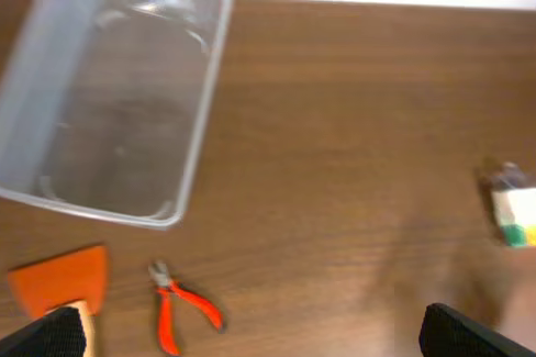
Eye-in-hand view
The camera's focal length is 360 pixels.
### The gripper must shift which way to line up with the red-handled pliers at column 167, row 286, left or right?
left

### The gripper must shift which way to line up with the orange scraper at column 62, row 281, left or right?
left

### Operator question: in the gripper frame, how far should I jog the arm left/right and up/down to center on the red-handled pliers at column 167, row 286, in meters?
0.10 meters left; 0.19 meters down

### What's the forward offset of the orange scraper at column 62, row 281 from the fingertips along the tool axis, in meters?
approximately 0.23 meters

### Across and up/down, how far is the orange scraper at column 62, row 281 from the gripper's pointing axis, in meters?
0.21 meters left; 0.17 meters down

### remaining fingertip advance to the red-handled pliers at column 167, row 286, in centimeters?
approximately 25 centimeters

